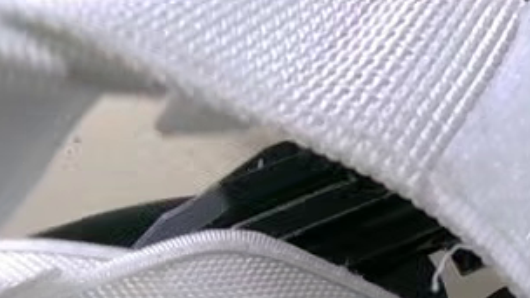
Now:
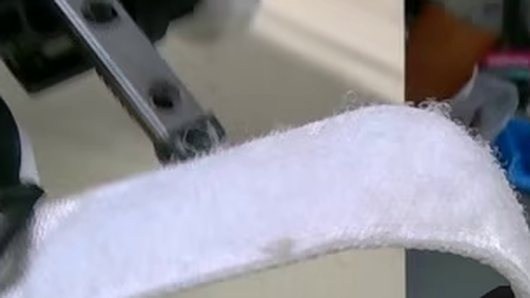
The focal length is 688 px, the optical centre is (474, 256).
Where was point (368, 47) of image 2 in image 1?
out of view
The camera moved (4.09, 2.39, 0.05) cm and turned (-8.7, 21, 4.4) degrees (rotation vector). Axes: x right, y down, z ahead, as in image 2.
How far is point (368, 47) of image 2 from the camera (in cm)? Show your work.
In image 1: out of view, so can't triangulate
Depth by eye ≈ 29.7 cm
